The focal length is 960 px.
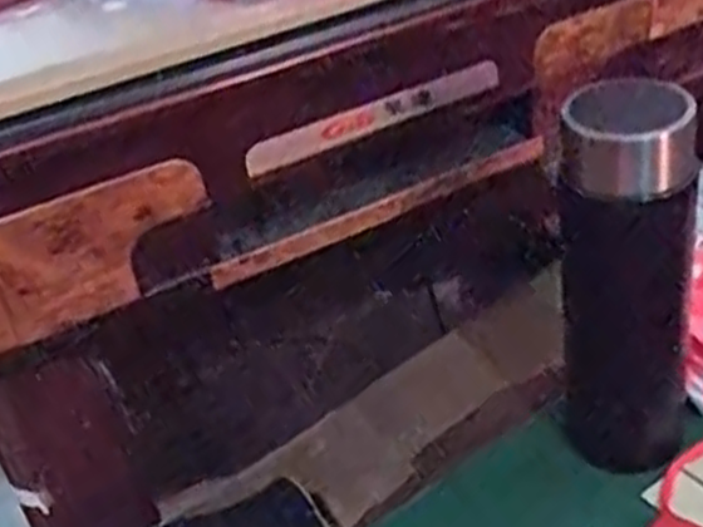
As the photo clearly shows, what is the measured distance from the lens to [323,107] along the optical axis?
457mm

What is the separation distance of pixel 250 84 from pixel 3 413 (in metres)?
0.204

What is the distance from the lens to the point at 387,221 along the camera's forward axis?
0.515m

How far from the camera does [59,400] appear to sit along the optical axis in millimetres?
482

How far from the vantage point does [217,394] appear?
0.528 m

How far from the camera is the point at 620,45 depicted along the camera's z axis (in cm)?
53.6

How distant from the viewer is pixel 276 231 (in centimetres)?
48.0

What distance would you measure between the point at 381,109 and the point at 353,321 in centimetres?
13.2

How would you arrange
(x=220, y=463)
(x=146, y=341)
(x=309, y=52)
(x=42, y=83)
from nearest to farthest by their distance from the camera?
1. (x=42, y=83)
2. (x=309, y=52)
3. (x=146, y=341)
4. (x=220, y=463)

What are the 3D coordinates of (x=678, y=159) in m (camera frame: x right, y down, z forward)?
(0.147, -0.046, 0.426)

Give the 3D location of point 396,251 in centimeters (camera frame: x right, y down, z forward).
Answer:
(2.5, -0.7, 53.2)

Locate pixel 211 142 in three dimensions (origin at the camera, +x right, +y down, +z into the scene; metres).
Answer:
(-0.063, -0.055, 0.434)

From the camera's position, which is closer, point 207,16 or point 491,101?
point 207,16

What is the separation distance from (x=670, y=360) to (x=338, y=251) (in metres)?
0.182

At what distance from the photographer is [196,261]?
46.6 centimetres

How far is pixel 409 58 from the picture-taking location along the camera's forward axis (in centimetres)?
46.8

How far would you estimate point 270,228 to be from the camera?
1.564 feet

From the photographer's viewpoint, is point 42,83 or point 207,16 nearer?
point 42,83

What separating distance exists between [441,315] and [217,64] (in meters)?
0.231

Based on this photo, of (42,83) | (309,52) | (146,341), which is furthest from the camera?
(146,341)

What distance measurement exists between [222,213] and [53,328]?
96mm

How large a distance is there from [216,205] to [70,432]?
0.491 ft

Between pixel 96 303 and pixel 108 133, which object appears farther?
pixel 96 303
